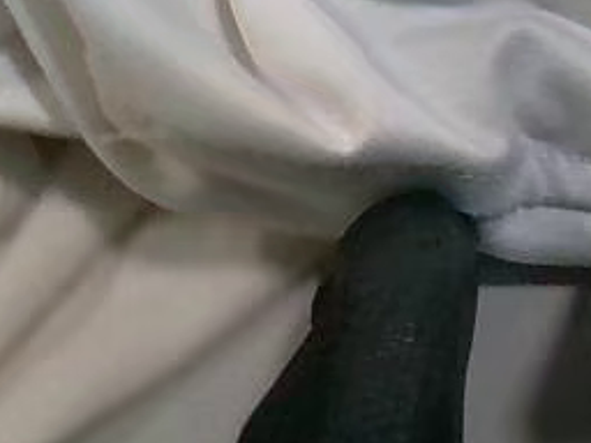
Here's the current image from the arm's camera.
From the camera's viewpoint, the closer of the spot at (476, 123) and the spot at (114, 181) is the spot at (476, 123).
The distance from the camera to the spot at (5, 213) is one hundred sixteen millimetres.
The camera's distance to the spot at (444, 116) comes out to ninety-five millimetres.
